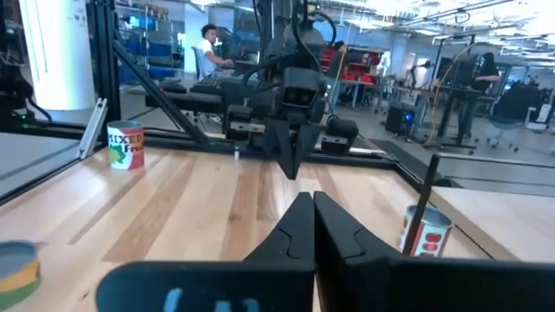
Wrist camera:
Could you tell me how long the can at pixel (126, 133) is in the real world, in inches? 4.0 inches.
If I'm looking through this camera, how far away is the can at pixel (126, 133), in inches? 21.7 inches.
